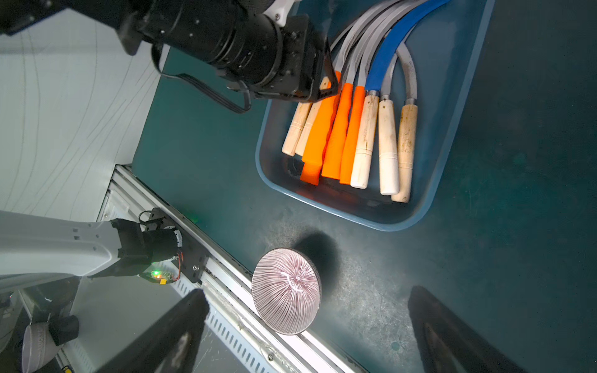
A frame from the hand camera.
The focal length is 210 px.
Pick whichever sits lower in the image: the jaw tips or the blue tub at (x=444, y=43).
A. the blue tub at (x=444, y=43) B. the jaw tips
B.
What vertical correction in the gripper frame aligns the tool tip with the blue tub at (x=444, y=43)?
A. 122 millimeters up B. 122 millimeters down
A.
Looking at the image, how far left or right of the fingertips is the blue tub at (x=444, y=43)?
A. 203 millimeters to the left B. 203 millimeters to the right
B.
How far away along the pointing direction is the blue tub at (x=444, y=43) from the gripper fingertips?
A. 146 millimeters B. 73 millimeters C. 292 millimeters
C.
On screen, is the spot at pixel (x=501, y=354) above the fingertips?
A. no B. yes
A.
